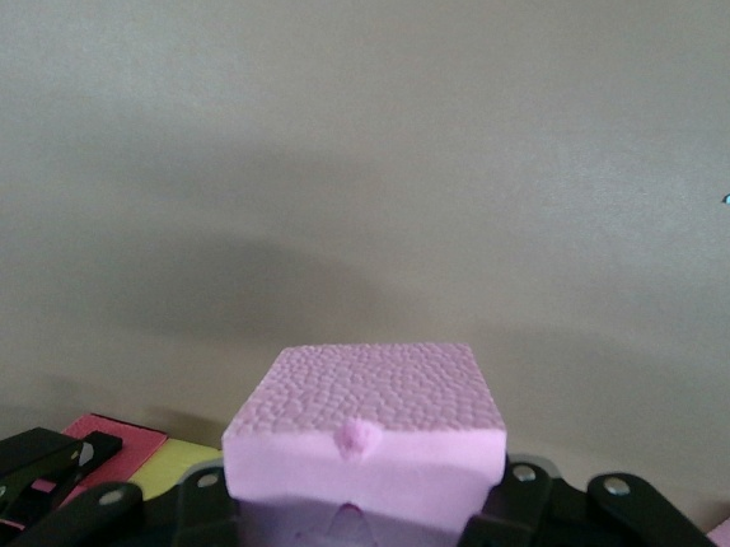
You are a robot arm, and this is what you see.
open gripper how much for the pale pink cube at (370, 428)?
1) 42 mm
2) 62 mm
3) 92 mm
2) 62 mm

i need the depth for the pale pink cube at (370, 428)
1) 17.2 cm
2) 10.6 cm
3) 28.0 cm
2) 10.6 cm

